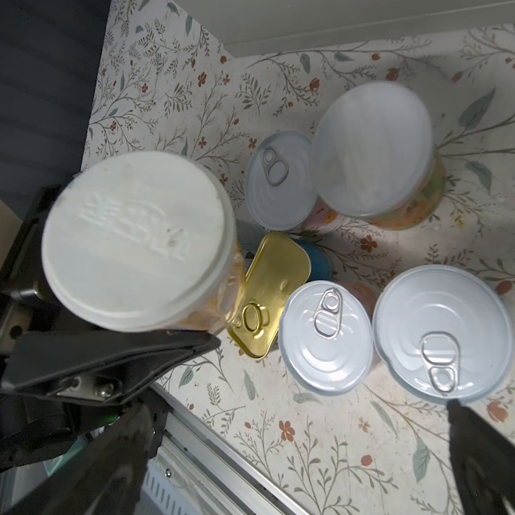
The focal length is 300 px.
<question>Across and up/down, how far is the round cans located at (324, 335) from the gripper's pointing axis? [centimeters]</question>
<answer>Move 1.8 centimeters right and 5.9 centimeters down.</answer>
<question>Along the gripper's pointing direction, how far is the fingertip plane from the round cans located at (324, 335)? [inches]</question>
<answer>The round cans located at (324, 335): 4.1 inches.</answer>
